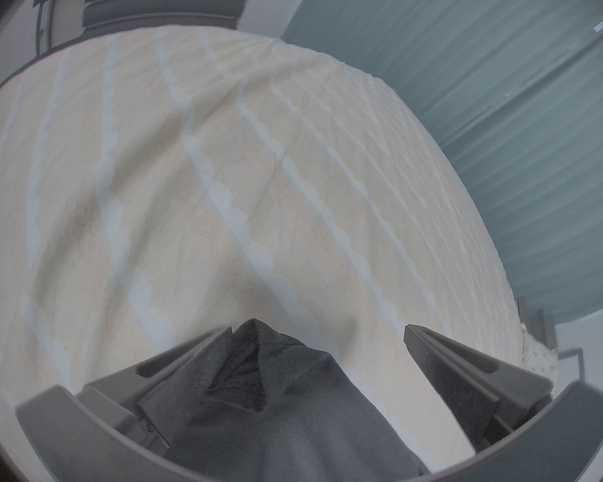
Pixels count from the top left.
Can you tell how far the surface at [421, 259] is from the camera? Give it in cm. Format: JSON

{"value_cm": 22.8}

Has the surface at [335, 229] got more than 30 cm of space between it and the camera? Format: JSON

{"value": false}

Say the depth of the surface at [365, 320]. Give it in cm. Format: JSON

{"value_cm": 15.0}

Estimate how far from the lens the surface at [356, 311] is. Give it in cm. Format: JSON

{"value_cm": 15.0}

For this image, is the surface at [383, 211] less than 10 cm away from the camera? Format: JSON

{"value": false}

